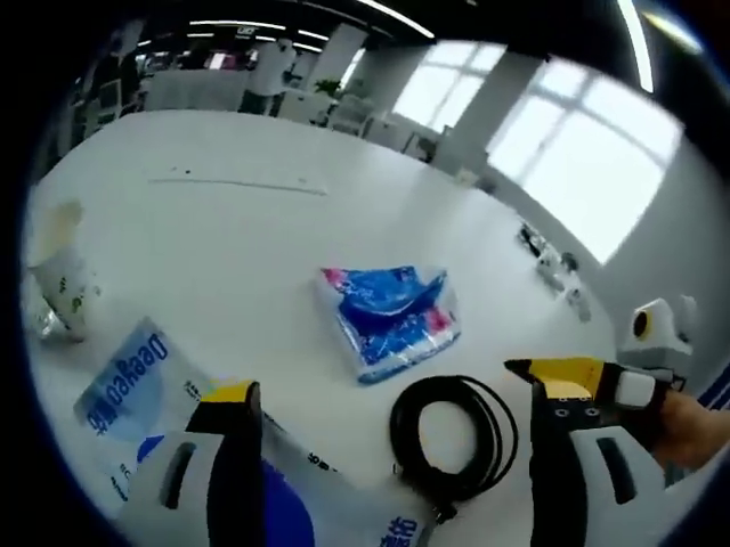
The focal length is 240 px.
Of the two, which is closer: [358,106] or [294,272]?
[294,272]

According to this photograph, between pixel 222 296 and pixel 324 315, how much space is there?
3.50 inches

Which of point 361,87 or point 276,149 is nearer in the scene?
point 276,149

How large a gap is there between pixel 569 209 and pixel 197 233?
2.37m

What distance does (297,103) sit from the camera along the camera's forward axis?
84.09 inches

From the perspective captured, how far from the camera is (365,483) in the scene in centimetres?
11.3

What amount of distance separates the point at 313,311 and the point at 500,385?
0.21 m

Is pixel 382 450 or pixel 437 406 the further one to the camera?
pixel 437 406

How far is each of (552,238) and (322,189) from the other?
2140 mm

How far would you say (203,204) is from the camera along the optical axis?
0.22 metres

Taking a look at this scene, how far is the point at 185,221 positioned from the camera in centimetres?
18.7

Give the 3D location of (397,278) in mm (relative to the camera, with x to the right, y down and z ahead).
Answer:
(10, -3, 275)

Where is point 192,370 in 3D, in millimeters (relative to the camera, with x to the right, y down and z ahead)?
(-115, 53, 100)

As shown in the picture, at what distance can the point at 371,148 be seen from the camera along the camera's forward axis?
78.7cm

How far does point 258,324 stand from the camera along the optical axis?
163mm

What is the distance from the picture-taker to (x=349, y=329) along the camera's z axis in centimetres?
17.0

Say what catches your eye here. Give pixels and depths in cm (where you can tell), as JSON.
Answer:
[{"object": "springy black cable coil", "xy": [451, 439]}, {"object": "white bench", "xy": [228, 228], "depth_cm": 21.3}, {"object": "soft blue packet", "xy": [391, 317], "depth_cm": 20.7}]

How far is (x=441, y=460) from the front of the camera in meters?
0.14
